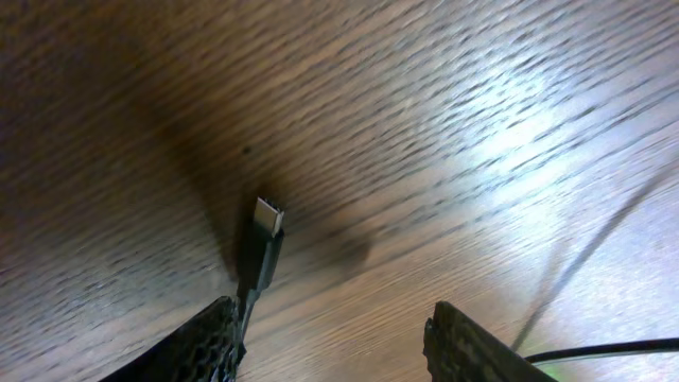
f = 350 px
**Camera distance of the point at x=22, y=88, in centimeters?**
6.6 cm

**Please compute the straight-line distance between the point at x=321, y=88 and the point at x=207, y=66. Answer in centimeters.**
2.5 cm

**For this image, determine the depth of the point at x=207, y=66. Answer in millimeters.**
70 mm

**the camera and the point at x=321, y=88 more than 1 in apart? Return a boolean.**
true

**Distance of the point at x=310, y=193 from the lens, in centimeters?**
9.3 cm

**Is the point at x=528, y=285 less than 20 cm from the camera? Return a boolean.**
true

